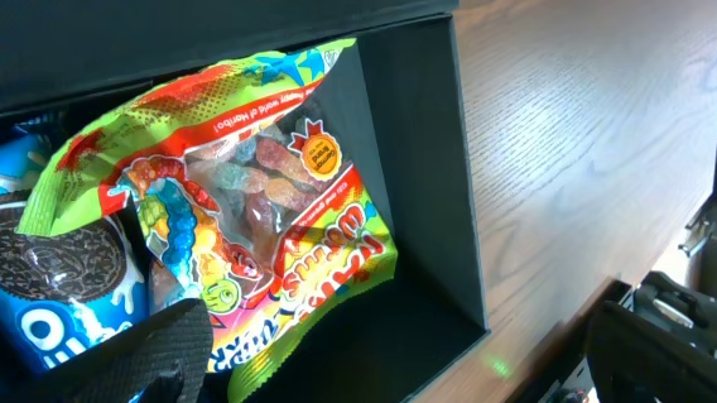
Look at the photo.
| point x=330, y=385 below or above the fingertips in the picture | below |
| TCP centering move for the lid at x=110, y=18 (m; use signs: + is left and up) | [0.073, 0.063] |
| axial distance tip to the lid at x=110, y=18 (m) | 0.042 |
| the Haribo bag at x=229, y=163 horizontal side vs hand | left |
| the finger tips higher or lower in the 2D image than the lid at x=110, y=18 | lower |
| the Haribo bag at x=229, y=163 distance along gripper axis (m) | 0.090 |
